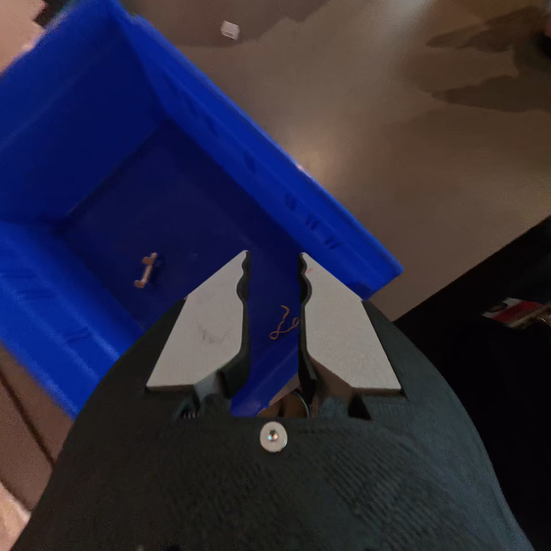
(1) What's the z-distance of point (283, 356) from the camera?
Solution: 0.21 meters
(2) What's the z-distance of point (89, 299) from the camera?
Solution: 0.22 meters
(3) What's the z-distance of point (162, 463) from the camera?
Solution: 0.05 meters
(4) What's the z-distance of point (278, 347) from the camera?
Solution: 0.24 meters
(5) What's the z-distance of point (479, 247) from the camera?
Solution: 0.25 meters
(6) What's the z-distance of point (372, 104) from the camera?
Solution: 0.26 meters
